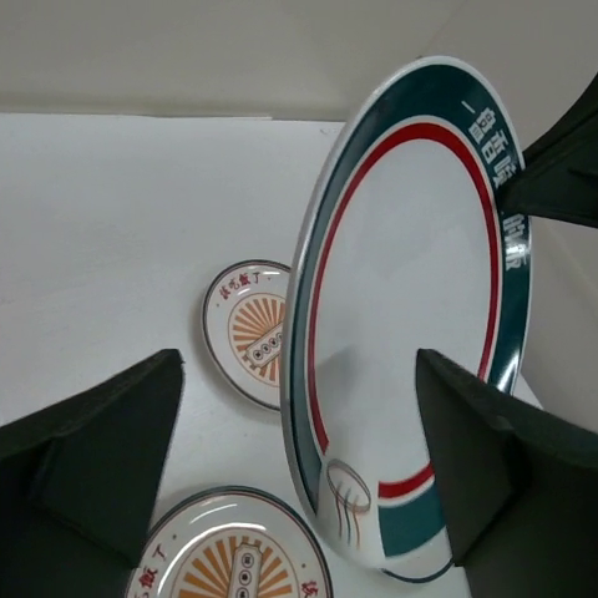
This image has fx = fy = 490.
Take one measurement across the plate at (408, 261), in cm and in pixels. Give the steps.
True size ≈ 16.1 cm
Edge pixels: (365, 565), (449, 58)
Size in pixels = √((449 - 365)² + (565 - 58)²) = 514 px
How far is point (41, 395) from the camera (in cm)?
37.8
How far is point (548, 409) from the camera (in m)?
0.801
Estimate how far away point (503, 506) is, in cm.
8.1
